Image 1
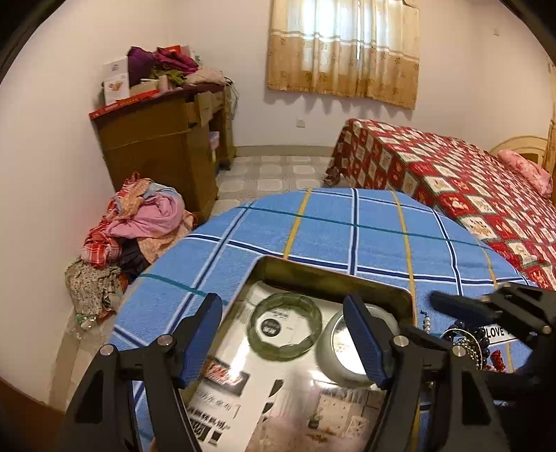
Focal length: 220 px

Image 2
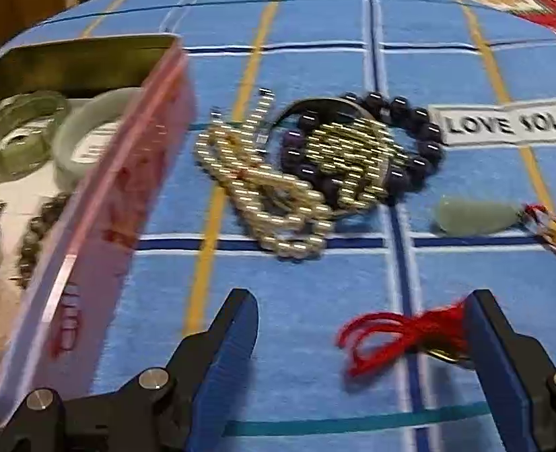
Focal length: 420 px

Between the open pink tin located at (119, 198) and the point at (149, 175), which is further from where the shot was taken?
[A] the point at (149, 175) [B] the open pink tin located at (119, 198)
A
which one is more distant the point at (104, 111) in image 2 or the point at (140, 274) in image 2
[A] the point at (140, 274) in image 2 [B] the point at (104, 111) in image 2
B
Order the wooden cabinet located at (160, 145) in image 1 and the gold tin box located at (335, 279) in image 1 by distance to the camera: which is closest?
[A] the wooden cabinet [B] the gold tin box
B
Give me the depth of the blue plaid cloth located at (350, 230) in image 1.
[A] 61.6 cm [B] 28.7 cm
B
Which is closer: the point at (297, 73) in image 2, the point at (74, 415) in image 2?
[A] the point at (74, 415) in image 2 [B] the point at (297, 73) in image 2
A
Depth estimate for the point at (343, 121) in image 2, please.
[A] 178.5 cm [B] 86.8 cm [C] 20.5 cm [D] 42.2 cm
C
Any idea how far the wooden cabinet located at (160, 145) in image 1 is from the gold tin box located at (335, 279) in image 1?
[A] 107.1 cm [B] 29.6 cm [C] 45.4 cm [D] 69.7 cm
A
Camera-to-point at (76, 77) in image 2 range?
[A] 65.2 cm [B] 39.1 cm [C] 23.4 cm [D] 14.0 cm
C
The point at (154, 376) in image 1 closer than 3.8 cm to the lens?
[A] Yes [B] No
B
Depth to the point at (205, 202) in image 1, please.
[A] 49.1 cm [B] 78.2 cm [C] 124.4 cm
C
